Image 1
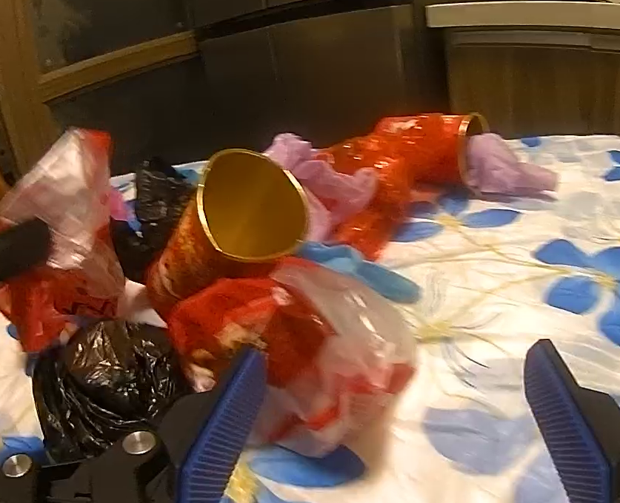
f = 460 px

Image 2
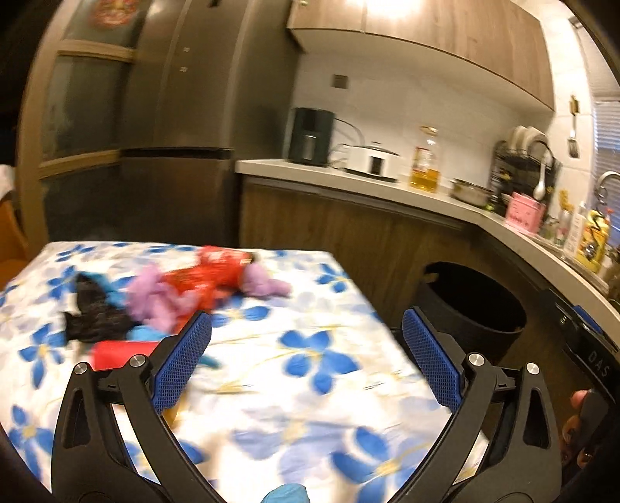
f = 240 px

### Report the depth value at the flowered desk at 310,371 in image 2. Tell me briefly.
Approximately 23.6 cm.

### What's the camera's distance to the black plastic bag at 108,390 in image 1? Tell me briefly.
The depth is 15.3 cm.

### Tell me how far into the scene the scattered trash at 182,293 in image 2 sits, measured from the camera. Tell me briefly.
It's roughly 23.8 cm from the lens.

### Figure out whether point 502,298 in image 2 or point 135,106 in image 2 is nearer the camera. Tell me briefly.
Going with point 502,298 in image 2.

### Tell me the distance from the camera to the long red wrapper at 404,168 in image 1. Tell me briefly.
It's about 30.0 cm away.

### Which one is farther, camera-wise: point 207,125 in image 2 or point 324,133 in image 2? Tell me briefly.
I'd go with point 324,133 in image 2.

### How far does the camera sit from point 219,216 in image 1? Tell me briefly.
The camera is 20.6 cm from point 219,216 in image 1.

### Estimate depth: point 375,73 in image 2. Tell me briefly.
107.4 cm or so.

